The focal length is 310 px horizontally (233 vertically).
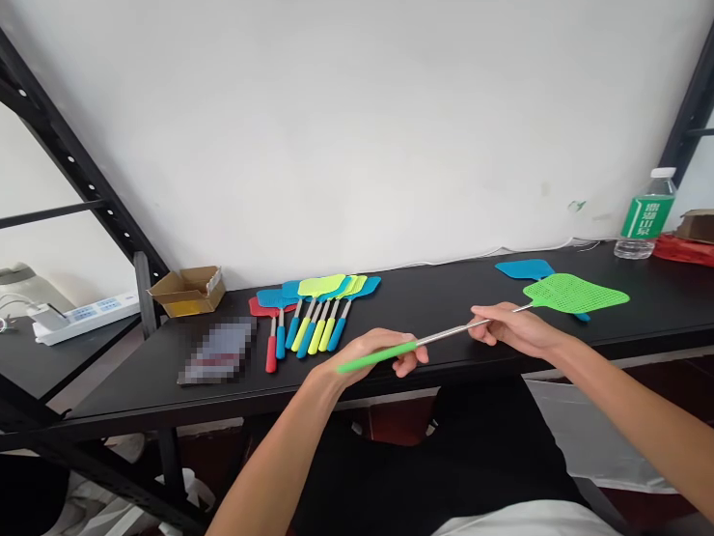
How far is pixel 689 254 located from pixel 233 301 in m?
0.94

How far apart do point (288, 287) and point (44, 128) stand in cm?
51.2

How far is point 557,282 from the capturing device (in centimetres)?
40.9

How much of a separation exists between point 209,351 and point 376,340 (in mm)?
286

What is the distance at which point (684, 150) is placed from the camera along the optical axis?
0.59 m

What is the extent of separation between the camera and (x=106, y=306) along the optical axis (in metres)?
0.69

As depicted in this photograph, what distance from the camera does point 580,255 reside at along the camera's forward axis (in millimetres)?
674

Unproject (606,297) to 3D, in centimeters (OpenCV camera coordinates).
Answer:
(32.3, 5.0, 37.0)

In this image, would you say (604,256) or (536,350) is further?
(604,256)

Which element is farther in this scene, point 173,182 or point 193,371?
point 173,182

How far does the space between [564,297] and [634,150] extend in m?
0.57

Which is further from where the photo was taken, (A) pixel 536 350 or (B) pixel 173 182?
(B) pixel 173 182

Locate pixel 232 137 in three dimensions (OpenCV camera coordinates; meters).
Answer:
(-0.232, -0.324, 0.623)

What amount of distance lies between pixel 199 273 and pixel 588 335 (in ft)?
2.56

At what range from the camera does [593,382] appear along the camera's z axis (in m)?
0.31

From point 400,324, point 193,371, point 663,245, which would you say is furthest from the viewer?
point 663,245

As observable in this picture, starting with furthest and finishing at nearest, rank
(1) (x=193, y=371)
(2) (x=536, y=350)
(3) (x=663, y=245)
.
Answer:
(3) (x=663, y=245), (1) (x=193, y=371), (2) (x=536, y=350)

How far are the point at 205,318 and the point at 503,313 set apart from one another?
21.06 inches

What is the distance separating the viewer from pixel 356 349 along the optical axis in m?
0.33

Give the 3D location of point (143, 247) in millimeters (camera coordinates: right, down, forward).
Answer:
(-447, -56, 691)

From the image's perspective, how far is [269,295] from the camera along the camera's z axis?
673 mm

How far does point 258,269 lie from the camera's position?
28.72 inches

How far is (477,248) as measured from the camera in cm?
71.9
